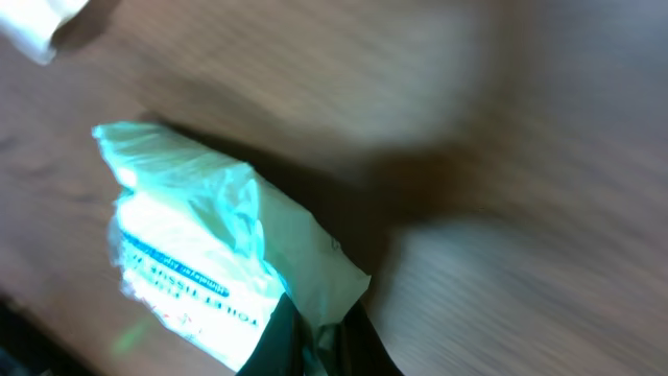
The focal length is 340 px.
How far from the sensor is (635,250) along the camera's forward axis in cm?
8.6

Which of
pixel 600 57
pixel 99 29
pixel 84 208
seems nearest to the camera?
pixel 600 57

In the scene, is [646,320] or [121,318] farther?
[121,318]

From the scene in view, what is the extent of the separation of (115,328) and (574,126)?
0.912ft

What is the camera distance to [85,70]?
139mm

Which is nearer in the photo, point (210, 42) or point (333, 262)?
point (333, 262)

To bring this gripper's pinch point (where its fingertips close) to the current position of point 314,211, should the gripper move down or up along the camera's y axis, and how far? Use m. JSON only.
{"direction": "up", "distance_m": 0.026}

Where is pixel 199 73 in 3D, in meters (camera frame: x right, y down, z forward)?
(-0.046, -0.039, 0.117)

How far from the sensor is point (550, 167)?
86 mm

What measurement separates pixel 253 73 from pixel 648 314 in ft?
0.439

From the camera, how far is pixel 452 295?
113mm

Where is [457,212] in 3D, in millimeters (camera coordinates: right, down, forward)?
(38, 8, 101)

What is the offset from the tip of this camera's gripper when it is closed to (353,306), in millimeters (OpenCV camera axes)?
(5, -6, -14)

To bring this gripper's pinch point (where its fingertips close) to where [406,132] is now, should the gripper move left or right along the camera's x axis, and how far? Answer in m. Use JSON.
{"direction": "right", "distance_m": 0.022}

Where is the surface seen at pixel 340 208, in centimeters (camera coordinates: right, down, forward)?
(0.3, 0.7, 11.7)

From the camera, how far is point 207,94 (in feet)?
0.392

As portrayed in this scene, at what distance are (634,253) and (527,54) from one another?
0.059 metres

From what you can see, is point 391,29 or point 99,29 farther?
point 99,29

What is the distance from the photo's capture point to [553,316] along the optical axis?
0.336 feet

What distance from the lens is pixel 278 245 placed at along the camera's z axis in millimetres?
79

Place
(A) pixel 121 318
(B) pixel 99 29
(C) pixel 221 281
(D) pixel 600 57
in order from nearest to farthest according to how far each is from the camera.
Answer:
(D) pixel 600 57
(C) pixel 221 281
(B) pixel 99 29
(A) pixel 121 318

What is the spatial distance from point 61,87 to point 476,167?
0.175 metres

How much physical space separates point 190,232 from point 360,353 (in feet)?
0.202

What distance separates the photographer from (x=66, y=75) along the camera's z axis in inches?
5.71

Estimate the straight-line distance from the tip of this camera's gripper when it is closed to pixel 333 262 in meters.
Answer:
0.020

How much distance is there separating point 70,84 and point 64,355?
0.264 metres

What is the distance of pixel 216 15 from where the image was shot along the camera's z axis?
106mm
